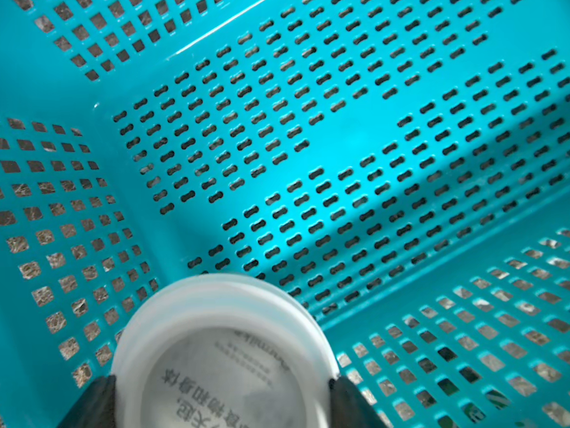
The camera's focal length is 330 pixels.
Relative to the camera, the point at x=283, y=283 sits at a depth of 20.9 centimetres.
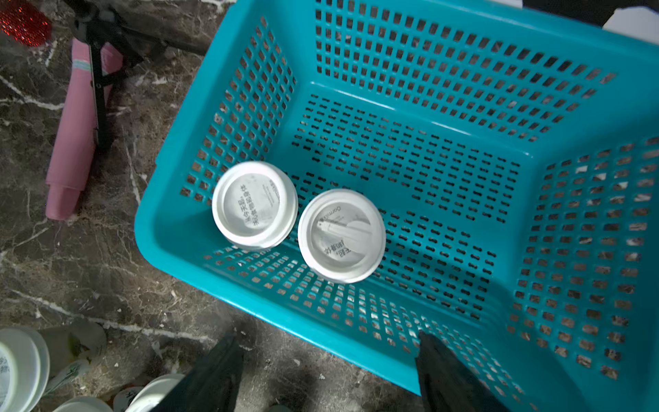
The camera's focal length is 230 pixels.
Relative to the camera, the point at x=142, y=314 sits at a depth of 26.2 centimetres.
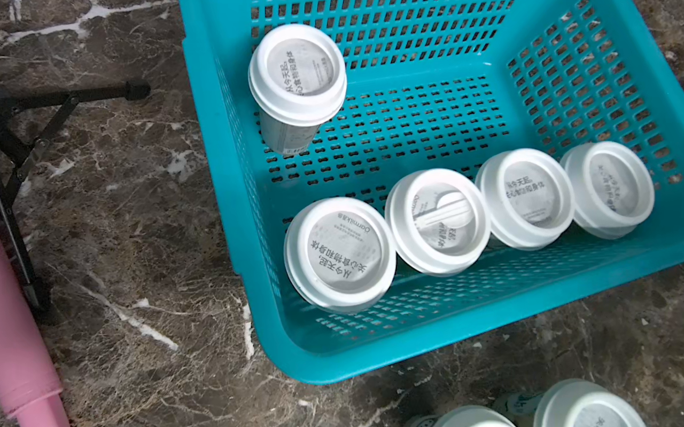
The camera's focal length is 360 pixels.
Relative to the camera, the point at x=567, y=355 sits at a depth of 33.5 centimetres.
